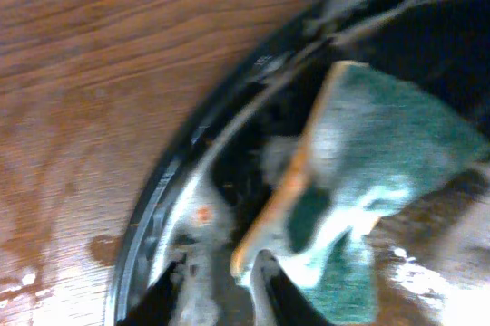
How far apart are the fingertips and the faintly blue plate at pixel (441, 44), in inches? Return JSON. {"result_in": 5.1}
